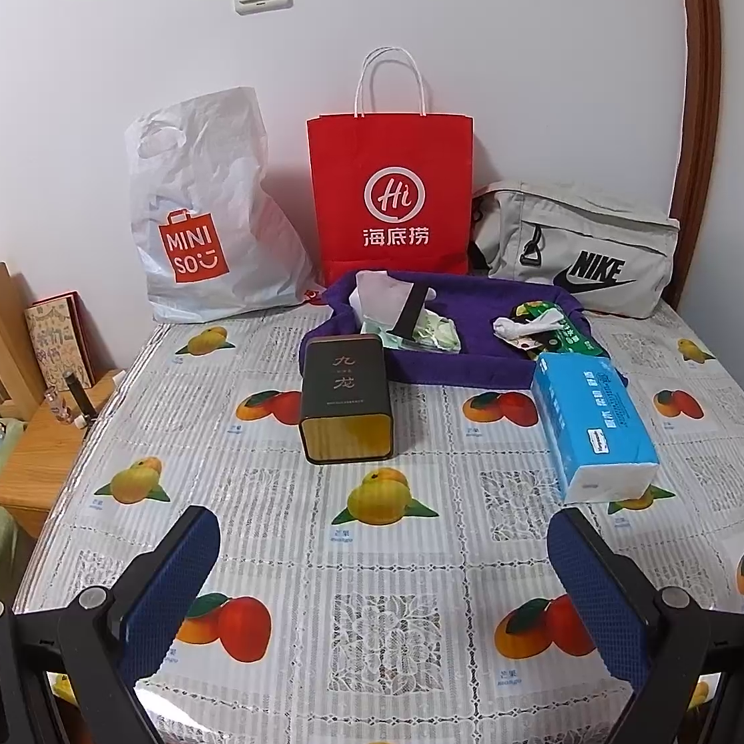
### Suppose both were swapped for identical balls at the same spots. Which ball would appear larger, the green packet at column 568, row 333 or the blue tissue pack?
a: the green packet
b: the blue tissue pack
b

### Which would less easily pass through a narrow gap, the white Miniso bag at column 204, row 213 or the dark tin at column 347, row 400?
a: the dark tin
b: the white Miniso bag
b

